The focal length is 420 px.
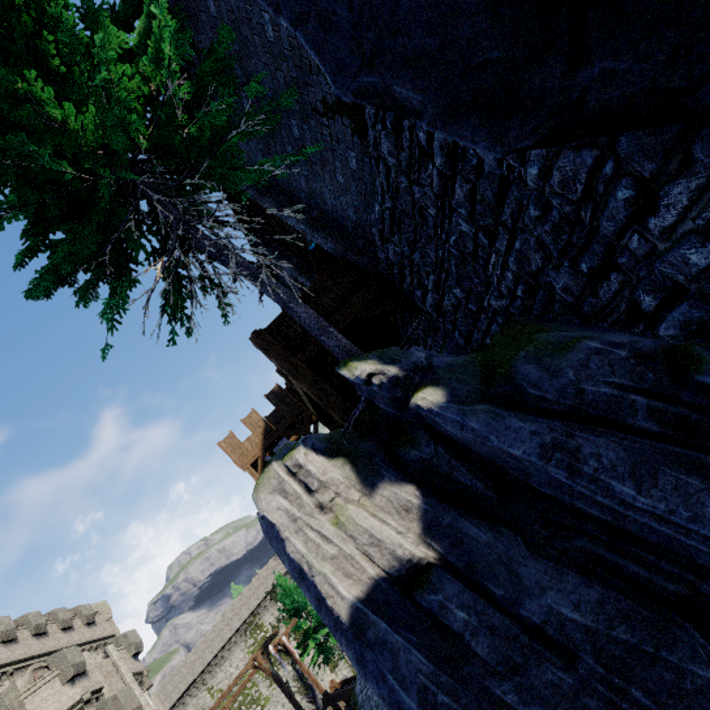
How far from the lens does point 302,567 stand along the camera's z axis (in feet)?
13.6

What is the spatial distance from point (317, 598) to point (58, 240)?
6.76m

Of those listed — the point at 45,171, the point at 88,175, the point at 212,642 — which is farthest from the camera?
the point at 212,642

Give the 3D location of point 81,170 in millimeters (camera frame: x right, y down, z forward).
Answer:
(-4179, -2839, 6246)

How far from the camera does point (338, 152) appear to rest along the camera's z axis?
748 centimetres

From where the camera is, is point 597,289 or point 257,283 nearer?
point 597,289

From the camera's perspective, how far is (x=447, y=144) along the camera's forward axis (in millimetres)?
4637

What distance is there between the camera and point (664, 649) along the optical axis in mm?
2954

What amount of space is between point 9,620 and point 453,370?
143 feet

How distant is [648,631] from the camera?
3.04 metres

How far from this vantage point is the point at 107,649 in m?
33.7

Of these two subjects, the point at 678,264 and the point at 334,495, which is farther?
the point at 334,495

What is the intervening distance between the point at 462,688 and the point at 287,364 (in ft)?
20.2

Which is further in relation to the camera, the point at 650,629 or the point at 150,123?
the point at 150,123

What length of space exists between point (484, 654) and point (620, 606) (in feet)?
3.47

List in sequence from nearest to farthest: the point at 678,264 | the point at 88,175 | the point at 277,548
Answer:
the point at 678,264, the point at 277,548, the point at 88,175

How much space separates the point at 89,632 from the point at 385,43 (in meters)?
51.2

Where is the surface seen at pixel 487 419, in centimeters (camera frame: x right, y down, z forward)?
(106, 51, 338)

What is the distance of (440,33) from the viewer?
224cm

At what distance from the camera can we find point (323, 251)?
11.7 m

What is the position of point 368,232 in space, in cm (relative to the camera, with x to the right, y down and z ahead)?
(30, -267, 891)

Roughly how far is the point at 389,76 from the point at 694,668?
14.2ft

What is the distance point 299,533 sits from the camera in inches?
173
